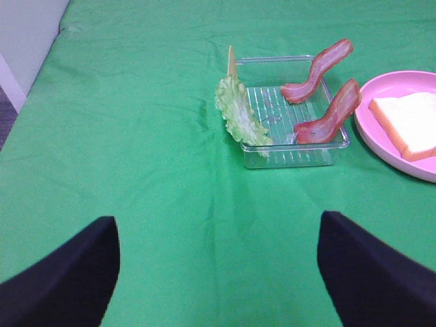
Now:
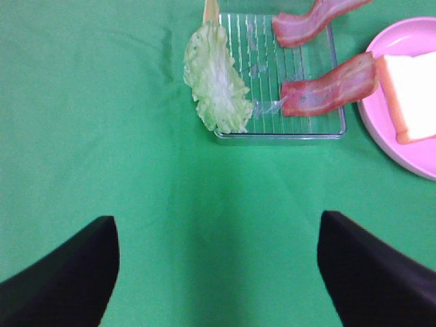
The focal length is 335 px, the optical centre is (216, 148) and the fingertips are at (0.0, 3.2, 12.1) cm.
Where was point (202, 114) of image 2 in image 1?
[230, 130]
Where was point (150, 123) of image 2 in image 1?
[192, 158]
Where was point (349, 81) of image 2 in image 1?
[342, 104]
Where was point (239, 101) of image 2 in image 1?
[260, 135]
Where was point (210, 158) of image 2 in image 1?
[241, 179]
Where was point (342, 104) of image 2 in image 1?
[341, 123]
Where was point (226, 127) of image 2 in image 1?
[250, 142]
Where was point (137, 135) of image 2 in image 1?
[182, 167]
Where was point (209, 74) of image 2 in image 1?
[234, 108]
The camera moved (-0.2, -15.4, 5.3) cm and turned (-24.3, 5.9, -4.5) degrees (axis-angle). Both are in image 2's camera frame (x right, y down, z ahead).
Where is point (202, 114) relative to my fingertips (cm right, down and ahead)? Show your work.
In image 1: (230, 130)
Lens distortion: small
Without the rotation = (230, 130) rotated by (24.3, -5.9, 4.5) degrees = (202, -26)
Shift in y = -26 - 114 = -140 px
Pixels from centre = -26 - 148 = -174 px
Depth = (focal length × move down - pixels from centre × move ahead) / shift = (335 × (-15.4) - (-174) × 5.3) / (-140) = (-5159 - (-922.2)) / (-140) = -4236.8 / (-140) = 30.3 cm
Right of the camera = (x - centre x) × depth / focal length = (202 - 216) × 30.3 / 335 = -1.3 cm
Down from the camera = (y - centre y) × depth / focal length = (114 - 148) × 30.3 / 335 = -3.1 cm
Offset = (right, down, depth) - fingertips = (-1.3, -3.1, 30.3) - (0.0, 3.2, 12.1) = (-1.3, -6.3, 18.2) cm
Between the fingers? no
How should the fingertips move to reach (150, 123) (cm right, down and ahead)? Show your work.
In image 1: (192, 158)
Lens distortion: small
Without the rotation = (192, 158) rotated by (24.3, -5.9, 4.5) degrees = (158, 4)
Shift in y = 4 - 123 = -119 px
Pixels from centre = 4 - 148 = -144 px
Depth = (focal length × move down - pixels from centre × move ahead) / shift = (335 × (-15.4) - (-144) × 5.3) / (-119) = (-5159 - (-763.2)) / (-119) = -4395.8 / (-119) = 36.9 cm
Right of the camera = (x - centre x) × depth / focal length = (150 - 216) × 36.9 / 335 = -7.3 cm
Down from the camera = (y - centre y) × depth / focal length = (123 - 148) × 36.9 / 335 = -2.8 cm
Offset = (right, down, depth) - fingertips = (-7.3, -2.8, 36.9) - (0.0, 3.2, 12.1) = (-7.3, -6.0, 24.8) cm
Between the fingers? no
